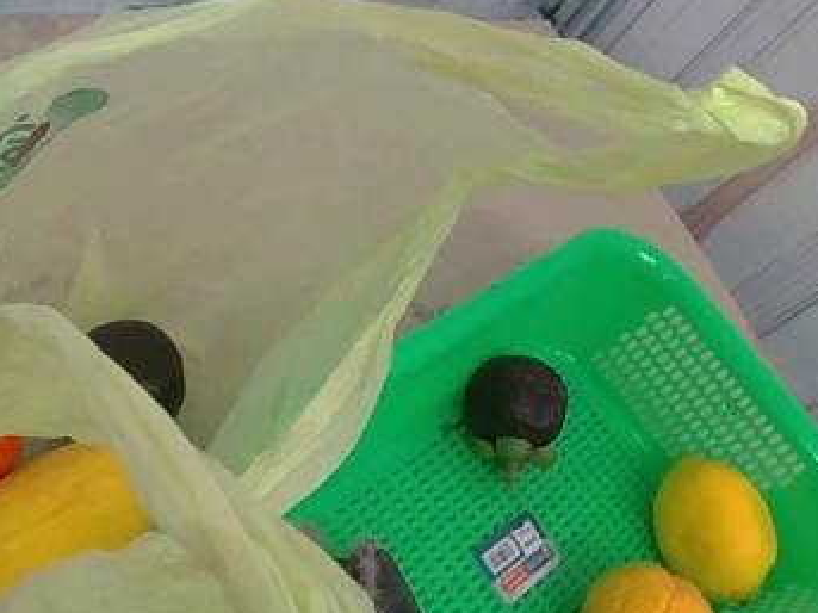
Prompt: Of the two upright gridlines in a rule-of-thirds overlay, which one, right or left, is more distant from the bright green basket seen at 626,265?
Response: left

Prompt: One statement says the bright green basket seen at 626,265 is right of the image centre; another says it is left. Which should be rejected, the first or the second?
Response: the second

